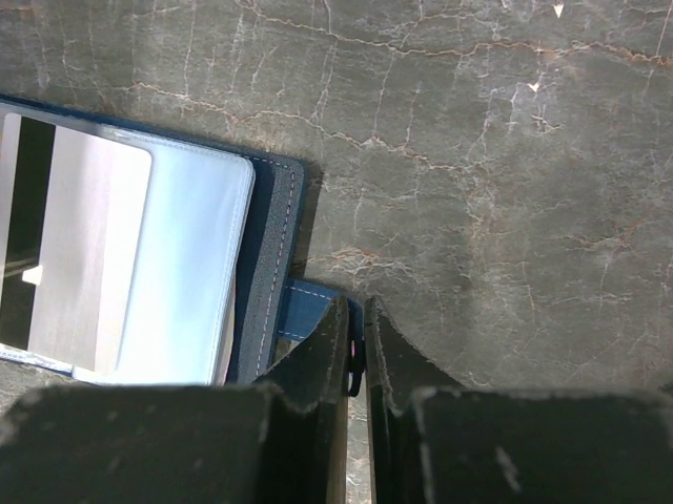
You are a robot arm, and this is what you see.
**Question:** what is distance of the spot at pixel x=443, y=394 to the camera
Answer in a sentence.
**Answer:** Relative to the camera, the spot at pixel x=443, y=394 sits at a depth of 3.4 centimetres.

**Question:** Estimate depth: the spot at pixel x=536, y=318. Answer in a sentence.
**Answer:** In this image, the depth of the spot at pixel x=536, y=318 is roughly 15.4 centimetres.

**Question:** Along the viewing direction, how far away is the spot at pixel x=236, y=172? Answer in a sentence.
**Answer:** The spot at pixel x=236, y=172 appears at a camera distance of 14.5 centimetres.

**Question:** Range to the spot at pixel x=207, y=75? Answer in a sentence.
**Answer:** The spot at pixel x=207, y=75 has a depth from the camera of 16.1 centimetres.

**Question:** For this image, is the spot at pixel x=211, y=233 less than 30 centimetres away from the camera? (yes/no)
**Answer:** Yes

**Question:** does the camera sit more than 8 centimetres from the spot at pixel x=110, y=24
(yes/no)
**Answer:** Yes

